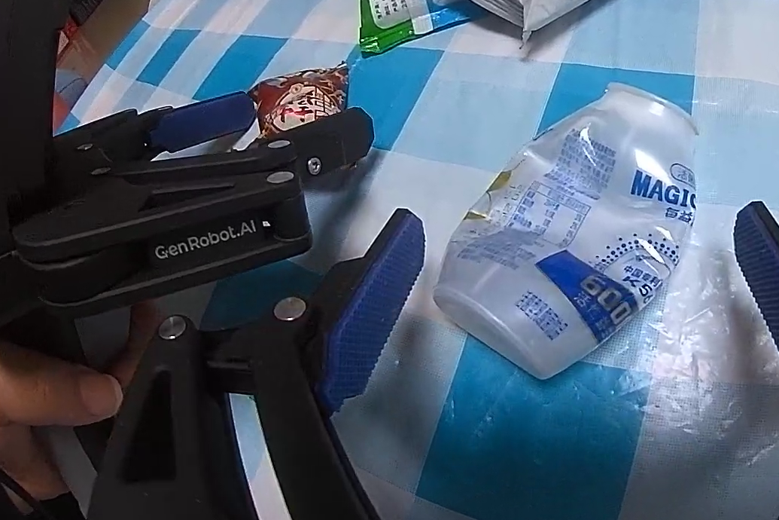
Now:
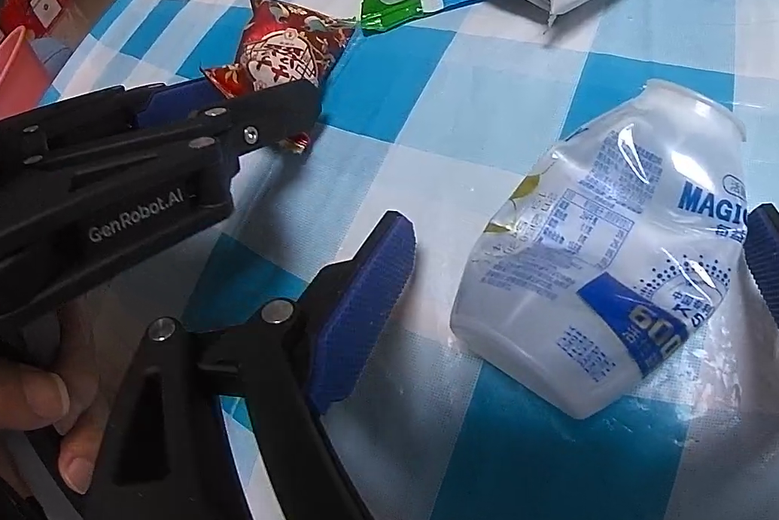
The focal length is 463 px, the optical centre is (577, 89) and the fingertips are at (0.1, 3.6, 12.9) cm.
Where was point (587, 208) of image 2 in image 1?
[551, 196]
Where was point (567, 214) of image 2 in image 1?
[533, 202]
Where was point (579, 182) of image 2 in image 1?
[545, 174]
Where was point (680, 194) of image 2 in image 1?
[631, 182]
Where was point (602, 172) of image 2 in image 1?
[565, 166]
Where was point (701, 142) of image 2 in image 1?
[652, 136]
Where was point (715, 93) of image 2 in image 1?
[674, 94]
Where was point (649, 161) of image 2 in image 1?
[604, 154]
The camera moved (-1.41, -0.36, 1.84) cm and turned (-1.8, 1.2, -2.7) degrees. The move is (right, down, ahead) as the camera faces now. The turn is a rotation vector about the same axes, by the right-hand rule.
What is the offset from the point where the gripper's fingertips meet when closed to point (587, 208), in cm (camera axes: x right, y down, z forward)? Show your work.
Same point in image 1: (551, 196)
Lens distortion: small
With the camera's turn undone = (551, 196) rotated by (1.8, -1.2, 2.7) degrees = (537, 179)
Shift in x = 537 - 587 = -50 px
Pixels from centre = 537 - 577 = -40 px
Depth = (focal length * move right - pixels from centre * move ahead) / shift = (463 * (-1.41) - (-40) * 1.84) / (-50) = (-652.83 - (-73.6)) / (-50) = -579.23 / (-50) = 11.6 cm
Right of the camera = (x - centre x) * depth / focal length = (587 - 577) * 11.6 / 463 = 0.3 cm
Down from the camera = (y - centre y) * depth / focal length = (208 - 89) * 11.6 / 463 = 3.0 cm
Offset = (right, down, depth) - fingertips = (0.3, 3.0, 11.6) - (0.1, 3.6, 12.9) = (0.2, -0.6, -1.3) cm
Between the fingers? yes
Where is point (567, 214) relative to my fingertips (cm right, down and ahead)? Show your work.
Same point in image 1: (533, 202)
Lens distortion: small
With the camera's turn undone = (533, 202) rotated by (1.8, -1.2, 2.7) degrees = (519, 185)
Shift in x = 519 - 567 = -48 px
Pixels from centre = 519 - 577 = -58 px
Depth = (focal length * move right - pixels from centre * move ahead) / shift = (463 * (-1.41) - (-58) * 1.84) / (-48) = (-652.83 - (-106.72)) / (-48) = -546.11 / (-48) = 11.4 cm
Right of the camera = (x - centre x) * depth / focal length = (567 - 577) * 11.4 / 463 = -0.2 cm
Down from the camera = (y - centre y) * depth / focal length = (214 - 89) * 11.4 / 463 = 3.1 cm
Offset = (right, down, depth) - fingertips = (-0.2, 3.1, 11.4) - (0.1, 3.6, 12.9) = (-0.3, -0.5, -1.5) cm
Between the fingers? yes
